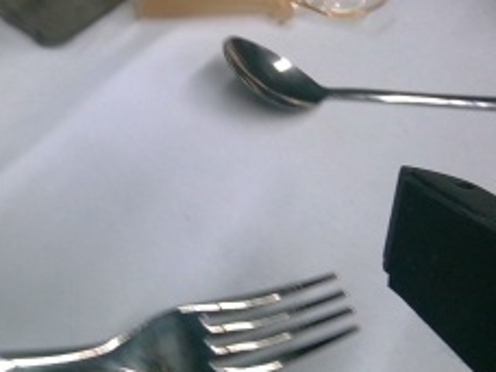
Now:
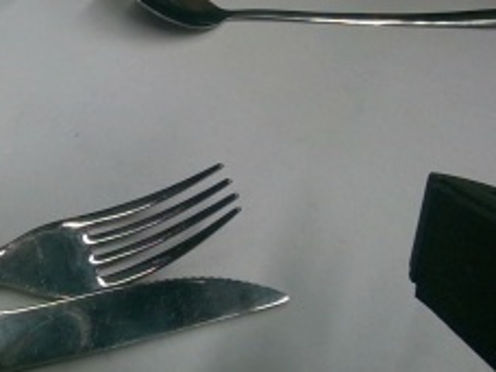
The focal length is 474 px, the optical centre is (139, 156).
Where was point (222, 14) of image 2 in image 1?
[323, 92]
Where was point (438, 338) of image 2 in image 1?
out of view
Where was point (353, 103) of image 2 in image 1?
hidden
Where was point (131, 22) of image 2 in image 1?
[233, 97]
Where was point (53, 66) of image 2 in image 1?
[162, 142]
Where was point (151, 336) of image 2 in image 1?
out of view
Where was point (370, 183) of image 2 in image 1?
hidden
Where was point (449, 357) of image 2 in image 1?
out of view
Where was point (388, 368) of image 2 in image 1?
out of view
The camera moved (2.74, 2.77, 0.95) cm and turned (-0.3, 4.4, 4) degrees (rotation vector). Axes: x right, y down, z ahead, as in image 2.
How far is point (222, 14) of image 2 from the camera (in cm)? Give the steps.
Match in image 1: (323, 92)
Lens distortion: small
Corrected for the turn = (323, 92) rotated by (0.3, -4.4, -4) degrees = (278, 80)
Disparity in y = 80 − 14 = 66 px
Pixels from centre = 80 − 156 = -76 px
Depth = (focal length × move down − pixels from centre × move ahead) ÷ disparity = (474 × 2.77 − (-76) × 0.95) ÷ 66 = (1312.98 − (-72.2)) ÷ 66 = 1385.18 ÷ 66 = 21.0 cm
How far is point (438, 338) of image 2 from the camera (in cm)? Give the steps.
Match in image 1: out of view, so can't triangulate
Depth ≈ 13.0 cm
